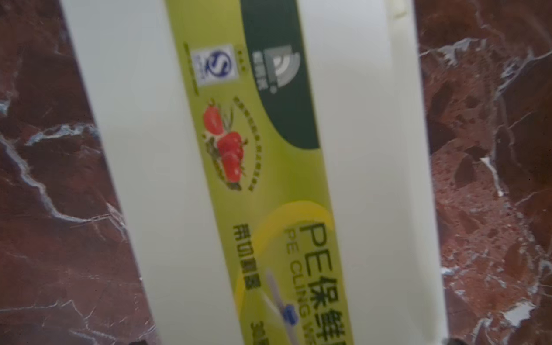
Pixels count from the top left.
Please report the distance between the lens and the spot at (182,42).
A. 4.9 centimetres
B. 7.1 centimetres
B
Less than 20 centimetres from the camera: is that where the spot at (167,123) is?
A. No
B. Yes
B
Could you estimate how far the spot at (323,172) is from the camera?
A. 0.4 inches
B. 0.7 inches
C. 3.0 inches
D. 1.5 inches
C
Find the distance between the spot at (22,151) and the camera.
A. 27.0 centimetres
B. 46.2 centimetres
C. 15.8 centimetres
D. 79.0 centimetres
C
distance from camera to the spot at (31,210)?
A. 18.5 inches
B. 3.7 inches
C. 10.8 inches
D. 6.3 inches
D
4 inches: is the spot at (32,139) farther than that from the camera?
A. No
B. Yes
B
